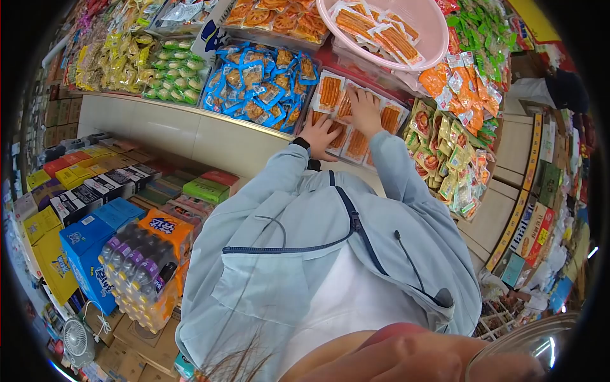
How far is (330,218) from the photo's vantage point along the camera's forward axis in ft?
0.787

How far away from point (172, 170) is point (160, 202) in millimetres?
461

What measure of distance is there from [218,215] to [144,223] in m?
0.637

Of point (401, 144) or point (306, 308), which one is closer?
point (306, 308)

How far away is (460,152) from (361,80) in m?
0.394

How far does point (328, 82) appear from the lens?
489 mm

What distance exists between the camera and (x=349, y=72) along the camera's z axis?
502 millimetres

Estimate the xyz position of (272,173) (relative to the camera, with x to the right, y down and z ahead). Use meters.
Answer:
(-0.063, -0.045, 0.398)

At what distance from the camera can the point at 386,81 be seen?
0.468m

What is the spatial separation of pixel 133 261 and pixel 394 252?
2.311 ft

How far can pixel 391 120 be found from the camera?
1.752 ft

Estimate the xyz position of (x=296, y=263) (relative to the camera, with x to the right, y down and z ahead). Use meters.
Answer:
(-0.006, 0.065, 0.181)

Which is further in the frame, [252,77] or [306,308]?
[252,77]

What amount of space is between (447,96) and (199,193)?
3.959ft

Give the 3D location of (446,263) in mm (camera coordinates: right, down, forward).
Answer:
(194, 92, 201)

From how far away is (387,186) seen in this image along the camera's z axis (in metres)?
0.429

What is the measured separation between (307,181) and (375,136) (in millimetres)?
205

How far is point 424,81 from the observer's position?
0.377 meters

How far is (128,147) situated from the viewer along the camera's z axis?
1.184 metres

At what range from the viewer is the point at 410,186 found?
1.204 feet
